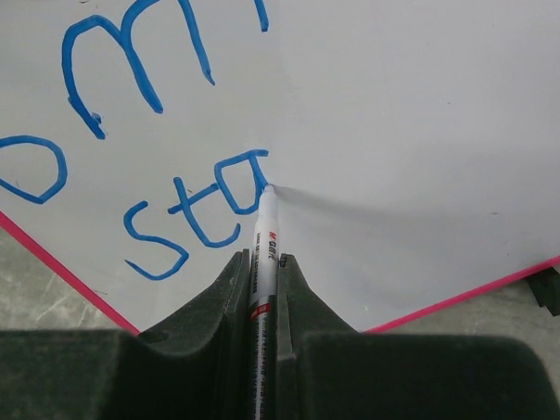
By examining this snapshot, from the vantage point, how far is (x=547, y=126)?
0.186 m

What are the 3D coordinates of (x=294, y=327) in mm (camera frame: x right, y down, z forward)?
(3, 23, 78)

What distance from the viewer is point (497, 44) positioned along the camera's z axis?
0.527 feet

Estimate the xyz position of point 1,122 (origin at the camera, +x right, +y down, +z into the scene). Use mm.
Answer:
(-109, -34, 156)

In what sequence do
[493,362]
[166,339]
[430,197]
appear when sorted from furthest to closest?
[430,197] > [166,339] > [493,362]

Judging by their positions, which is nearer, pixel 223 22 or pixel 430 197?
pixel 223 22

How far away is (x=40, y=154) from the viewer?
0.544ft

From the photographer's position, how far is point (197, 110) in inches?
6.41

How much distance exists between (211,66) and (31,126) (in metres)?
0.076

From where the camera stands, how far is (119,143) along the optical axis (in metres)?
0.167

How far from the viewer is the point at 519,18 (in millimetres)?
156

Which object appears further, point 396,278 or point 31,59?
point 396,278

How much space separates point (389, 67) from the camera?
0.161 m

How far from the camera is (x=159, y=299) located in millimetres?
223

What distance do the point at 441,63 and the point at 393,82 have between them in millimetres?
20

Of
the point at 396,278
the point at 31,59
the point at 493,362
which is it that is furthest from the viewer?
the point at 396,278

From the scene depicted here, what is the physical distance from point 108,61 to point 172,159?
0.045m

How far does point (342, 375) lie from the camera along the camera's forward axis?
0.104ft

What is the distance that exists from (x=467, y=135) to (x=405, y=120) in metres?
0.033

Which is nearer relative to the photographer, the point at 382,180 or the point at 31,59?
the point at 31,59

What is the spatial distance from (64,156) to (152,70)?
2.12 inches

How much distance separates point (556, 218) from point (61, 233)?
258mm

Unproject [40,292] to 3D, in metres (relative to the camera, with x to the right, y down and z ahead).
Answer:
(-0.206, 0.071, 0.343)
